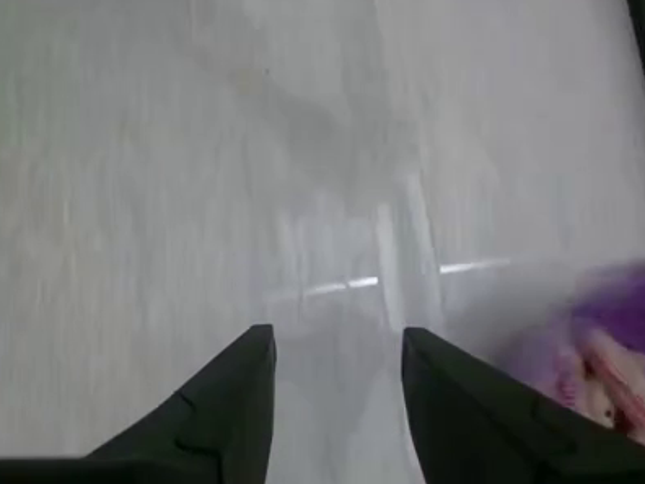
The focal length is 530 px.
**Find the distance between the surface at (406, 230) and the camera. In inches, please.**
14.7 in.

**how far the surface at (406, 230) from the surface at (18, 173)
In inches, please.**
11.4 in.

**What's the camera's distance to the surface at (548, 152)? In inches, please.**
15.0 in.

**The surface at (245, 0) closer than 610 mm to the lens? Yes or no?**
Yes.

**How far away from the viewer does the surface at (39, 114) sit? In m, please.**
0.394 m.

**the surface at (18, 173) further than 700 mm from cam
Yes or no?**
No.

